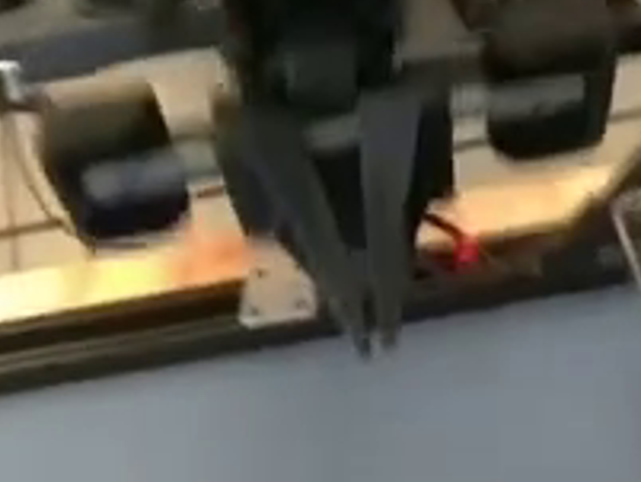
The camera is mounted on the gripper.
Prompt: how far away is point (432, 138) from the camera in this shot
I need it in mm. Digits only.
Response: 347

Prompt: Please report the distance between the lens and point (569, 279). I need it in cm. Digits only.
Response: 71

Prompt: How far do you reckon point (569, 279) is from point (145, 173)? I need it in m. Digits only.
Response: 0.42

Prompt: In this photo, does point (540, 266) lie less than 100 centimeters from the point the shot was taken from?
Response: Yes.

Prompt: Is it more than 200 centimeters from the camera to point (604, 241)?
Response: No.

